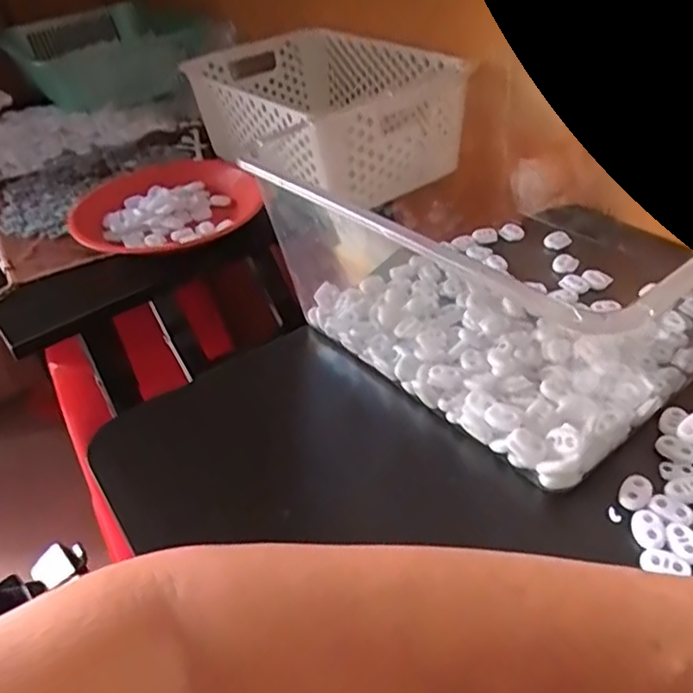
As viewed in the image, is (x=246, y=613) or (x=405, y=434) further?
(x=405, y=434)

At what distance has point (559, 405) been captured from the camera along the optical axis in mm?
399

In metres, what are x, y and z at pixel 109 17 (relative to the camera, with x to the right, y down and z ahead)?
(-0.499, -0.691, 1.331)

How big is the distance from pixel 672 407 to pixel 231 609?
310 millimetres

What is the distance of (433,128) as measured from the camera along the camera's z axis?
659mm

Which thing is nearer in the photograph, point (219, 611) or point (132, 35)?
point (219, 611)

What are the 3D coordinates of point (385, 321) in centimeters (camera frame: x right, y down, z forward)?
(3.0, -1.9, 48.2)

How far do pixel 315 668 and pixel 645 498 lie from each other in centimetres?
23.0

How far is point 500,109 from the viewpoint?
2.210 ft

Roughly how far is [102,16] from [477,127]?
1.044 meters

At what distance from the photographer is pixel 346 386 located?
47.1 centimetres

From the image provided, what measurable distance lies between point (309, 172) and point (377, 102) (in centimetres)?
9.8

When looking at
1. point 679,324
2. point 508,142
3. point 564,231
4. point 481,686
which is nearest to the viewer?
point 481,686

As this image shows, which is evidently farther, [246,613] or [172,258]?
[172,258]

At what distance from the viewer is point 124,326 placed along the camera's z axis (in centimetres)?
69.1

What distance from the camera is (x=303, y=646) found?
0.201 meters

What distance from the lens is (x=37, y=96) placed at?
3.586ft

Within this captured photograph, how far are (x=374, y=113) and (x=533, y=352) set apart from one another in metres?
0.291

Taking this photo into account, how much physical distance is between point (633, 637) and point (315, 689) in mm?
103

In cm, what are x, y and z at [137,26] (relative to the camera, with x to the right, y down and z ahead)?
(-43.9, -67.2, 133.0)

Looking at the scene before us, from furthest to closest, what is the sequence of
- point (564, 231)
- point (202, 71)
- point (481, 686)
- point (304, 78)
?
point (304, 78), point (202, 71), point (564, 231), point (481, 686)

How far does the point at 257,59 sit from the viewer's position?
80.9cm

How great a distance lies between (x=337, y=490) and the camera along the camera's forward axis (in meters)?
0.432
